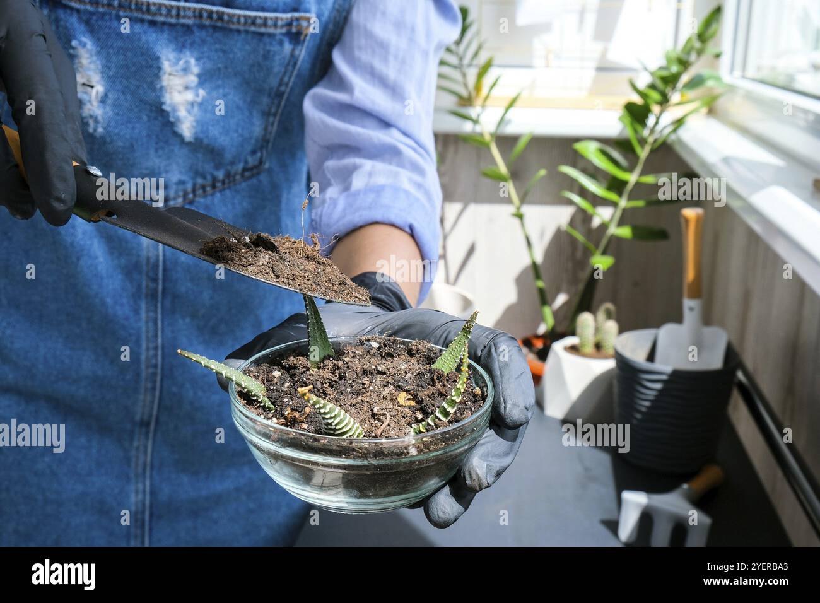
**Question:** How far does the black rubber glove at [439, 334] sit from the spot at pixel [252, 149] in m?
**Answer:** approximately 0.250 meters

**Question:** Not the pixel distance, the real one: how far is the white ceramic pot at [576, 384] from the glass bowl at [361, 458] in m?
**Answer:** approximately 0.516 meters

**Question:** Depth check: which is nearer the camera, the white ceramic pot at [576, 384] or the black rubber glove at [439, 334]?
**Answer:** the black rubber glove

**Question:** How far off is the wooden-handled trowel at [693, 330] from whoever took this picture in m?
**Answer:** approximately 0.982 meters

